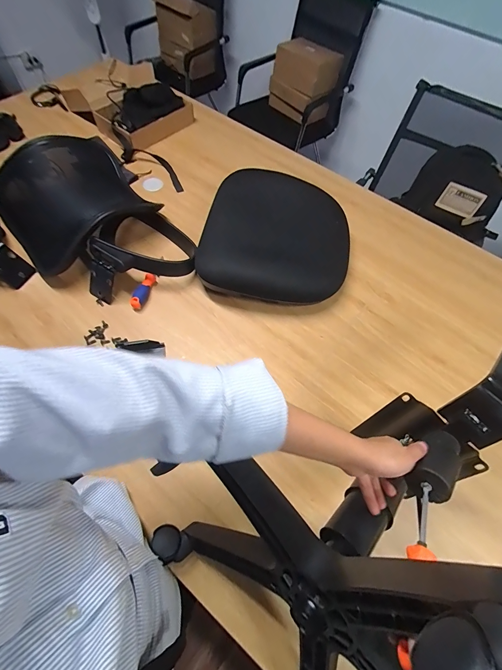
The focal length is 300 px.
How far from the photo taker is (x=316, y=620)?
351 millimetres

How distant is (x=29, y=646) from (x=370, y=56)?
96.80 inches

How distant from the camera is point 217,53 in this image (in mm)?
2032

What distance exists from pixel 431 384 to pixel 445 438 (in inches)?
14.24

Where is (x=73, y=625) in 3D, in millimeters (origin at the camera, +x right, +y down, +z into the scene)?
(-152, 249, 259)

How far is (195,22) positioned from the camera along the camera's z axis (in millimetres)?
1923

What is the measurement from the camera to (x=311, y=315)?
0.823m

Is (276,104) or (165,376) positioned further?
(276,104)

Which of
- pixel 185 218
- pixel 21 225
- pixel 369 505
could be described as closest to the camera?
pixel 369 505

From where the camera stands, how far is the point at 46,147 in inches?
35.91

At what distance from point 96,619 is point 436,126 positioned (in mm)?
1632

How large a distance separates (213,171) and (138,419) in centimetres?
110.9

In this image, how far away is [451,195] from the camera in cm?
109.1

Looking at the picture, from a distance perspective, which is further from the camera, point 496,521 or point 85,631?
point 496,521

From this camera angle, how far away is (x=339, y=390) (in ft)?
2.397

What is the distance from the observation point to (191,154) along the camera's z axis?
1130 millimetres

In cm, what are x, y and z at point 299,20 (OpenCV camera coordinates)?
(29.4, -190.3, 182.3)

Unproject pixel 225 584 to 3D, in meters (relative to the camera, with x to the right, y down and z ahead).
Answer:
(-0.046, 0.451, 0.545)

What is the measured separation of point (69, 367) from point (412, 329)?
844mm

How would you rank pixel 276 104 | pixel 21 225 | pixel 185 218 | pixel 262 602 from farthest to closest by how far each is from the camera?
pixel 276 104
pixel 21 225
pixel 185 218
pixel 262 602

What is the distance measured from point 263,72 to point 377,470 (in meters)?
2.351

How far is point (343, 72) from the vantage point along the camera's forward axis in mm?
1718

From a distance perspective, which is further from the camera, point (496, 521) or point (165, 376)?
point (496, 521)
